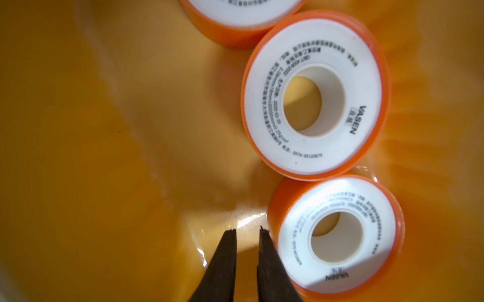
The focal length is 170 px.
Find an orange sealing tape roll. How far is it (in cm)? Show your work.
Pixel: (320, 46)
Endpoints: (241, 95), (389, 95)
Size in pixels = 389 - 241 = 148 px
True size: about 7.0 cm
Depth = focal length * true size / size in pixels = 170 * 7.0 / 148 = 8.0 cm
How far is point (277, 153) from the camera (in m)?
0.082
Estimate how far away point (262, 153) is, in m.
0.082
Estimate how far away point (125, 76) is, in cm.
9.2
